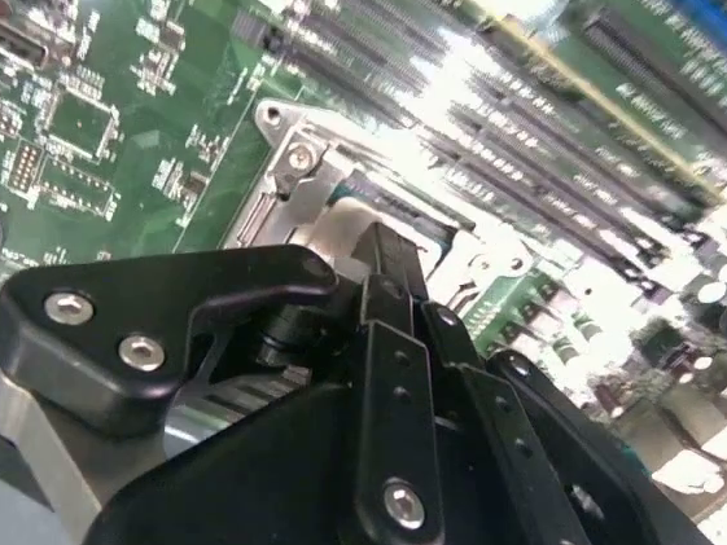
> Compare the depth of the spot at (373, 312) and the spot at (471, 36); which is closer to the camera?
spot at (373, 312)
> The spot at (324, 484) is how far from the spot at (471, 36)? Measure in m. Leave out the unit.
0.125
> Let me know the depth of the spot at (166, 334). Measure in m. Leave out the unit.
0.075
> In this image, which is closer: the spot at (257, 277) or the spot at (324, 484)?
spot at (324, 484)
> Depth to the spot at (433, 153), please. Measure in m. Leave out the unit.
0.158
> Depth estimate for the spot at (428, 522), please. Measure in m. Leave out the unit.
0.062
